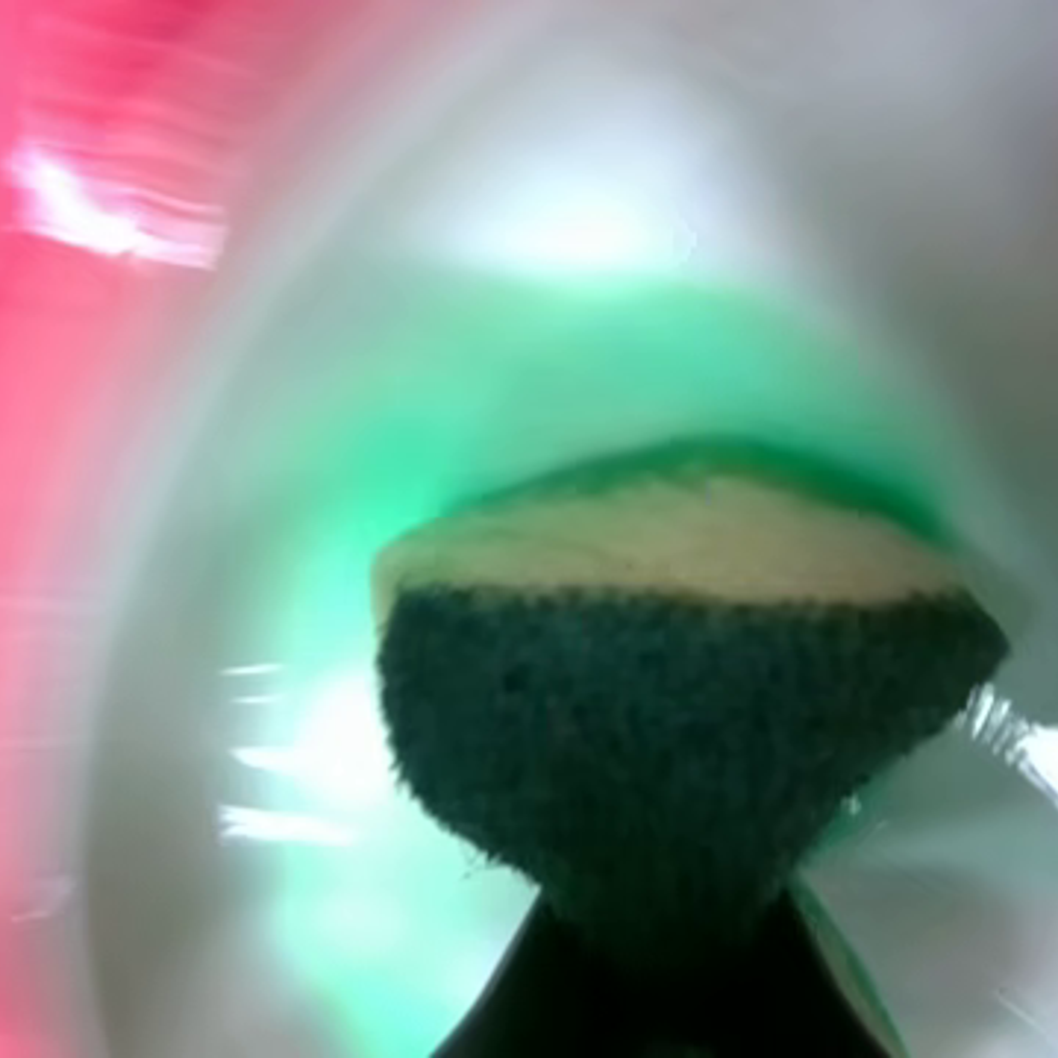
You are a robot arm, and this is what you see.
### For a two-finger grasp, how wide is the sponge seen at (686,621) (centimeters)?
About 3.8 centimeters.

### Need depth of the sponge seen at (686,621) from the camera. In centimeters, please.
About 6.5 centimeters.

